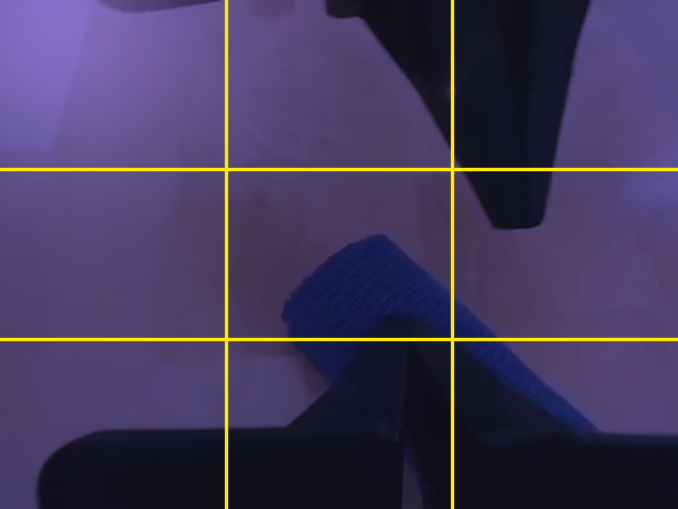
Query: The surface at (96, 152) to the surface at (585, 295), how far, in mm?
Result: about 171 mm
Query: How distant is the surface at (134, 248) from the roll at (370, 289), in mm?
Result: about 78 mm
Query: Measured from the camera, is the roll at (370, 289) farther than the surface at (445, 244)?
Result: no
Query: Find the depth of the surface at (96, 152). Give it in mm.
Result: about 157 mm
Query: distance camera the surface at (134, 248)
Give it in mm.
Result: about 143 mm
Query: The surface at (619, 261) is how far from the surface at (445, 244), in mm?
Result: about 63 mm
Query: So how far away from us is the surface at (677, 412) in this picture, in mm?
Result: about 134 mm
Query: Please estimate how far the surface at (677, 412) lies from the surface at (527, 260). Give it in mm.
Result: about 63 mm
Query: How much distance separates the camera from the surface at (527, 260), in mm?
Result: about 153 mm
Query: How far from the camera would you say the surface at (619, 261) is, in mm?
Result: about 156 mm
